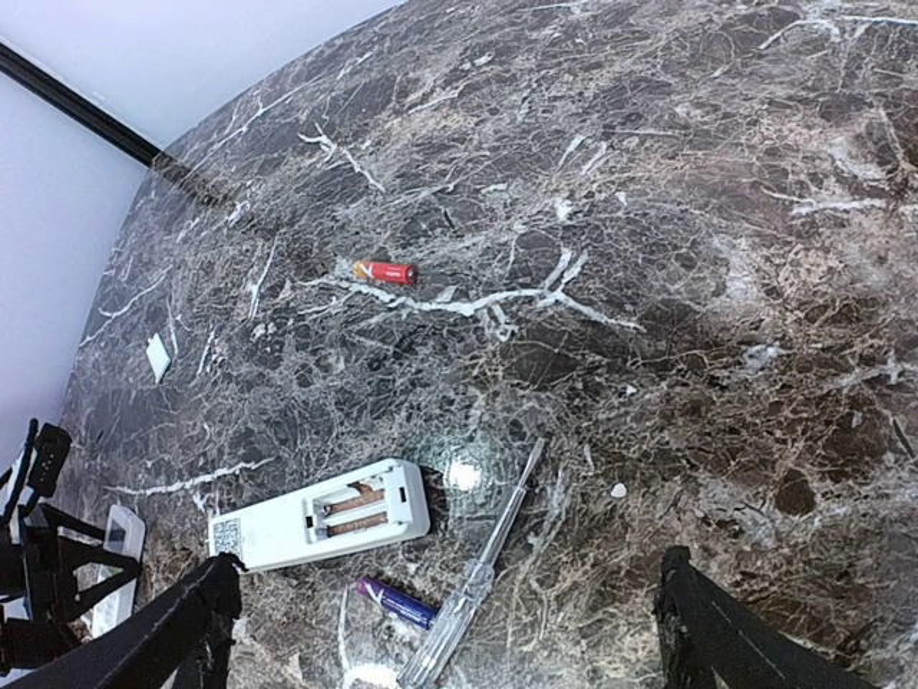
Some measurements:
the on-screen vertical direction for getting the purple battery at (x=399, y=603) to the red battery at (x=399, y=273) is up
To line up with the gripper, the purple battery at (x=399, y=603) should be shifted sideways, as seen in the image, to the right.
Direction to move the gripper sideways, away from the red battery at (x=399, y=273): right.
